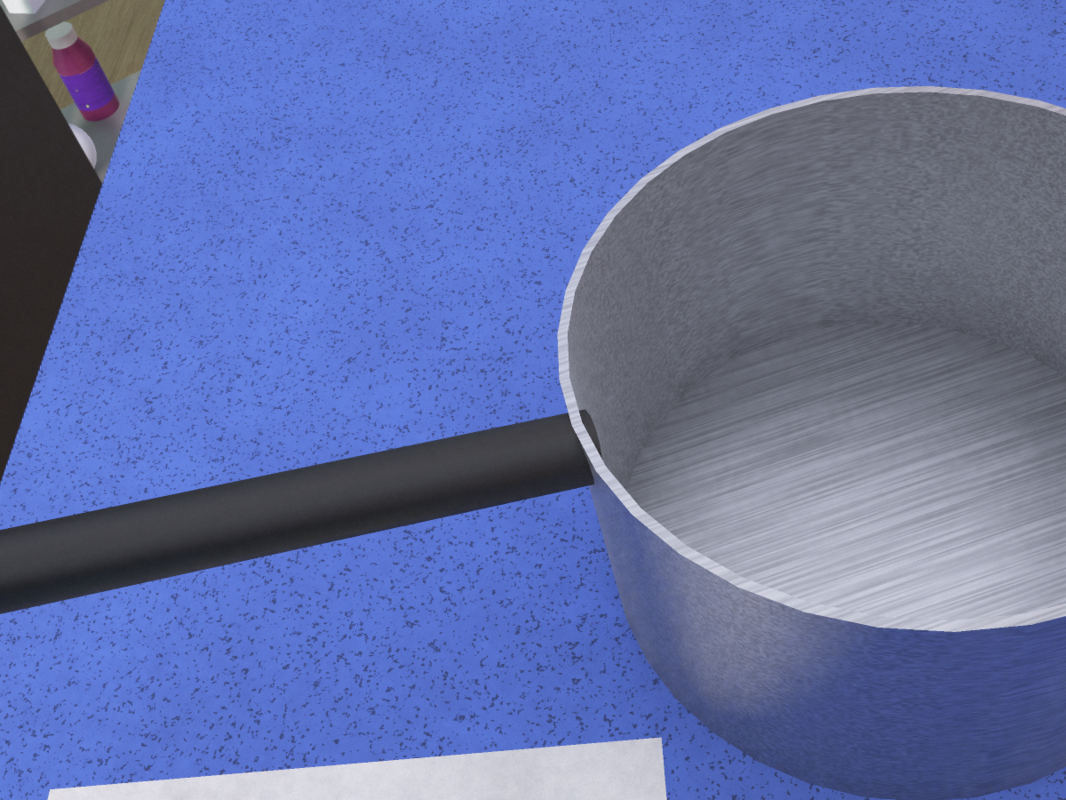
camera-to-pixel (759, 272) distance (centimeters) = 47
camera range to pixel (891, 303) (centimeters) = 49
depth at pixel (749, 292) (centimeters) = 48
pixel (721, 122) or pixel (843, 599) farther away = pixel (721, 122)
